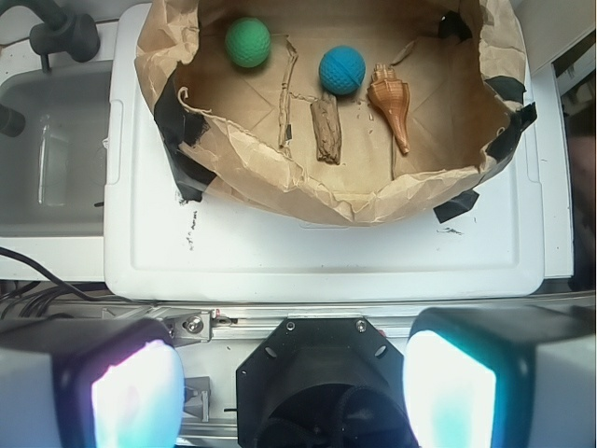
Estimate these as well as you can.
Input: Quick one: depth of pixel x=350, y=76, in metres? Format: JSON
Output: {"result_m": 0.259}
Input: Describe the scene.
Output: An open brown paper container, patched with black tape, sits on a white surface and holds two textured balls, a shell and some pieces of wood. A grey sink-like basin is on the left. Parts of the gripper, with bright glowing lights, show along the bottom.
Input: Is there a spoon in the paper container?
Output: No, there is no spoon in it.
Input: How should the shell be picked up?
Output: Gently, around its wider end, without squeezing hard.
